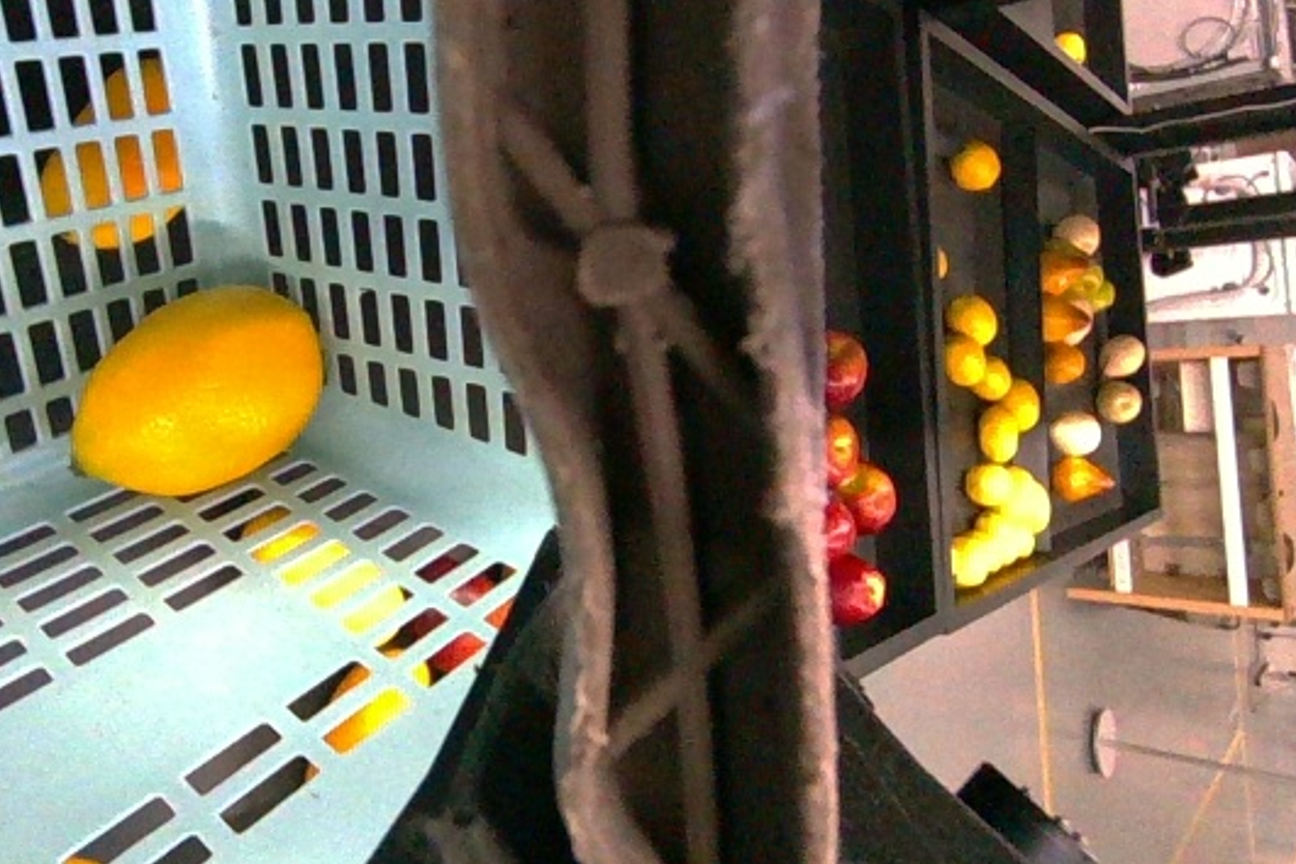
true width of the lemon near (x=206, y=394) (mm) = 59
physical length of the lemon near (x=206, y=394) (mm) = 84
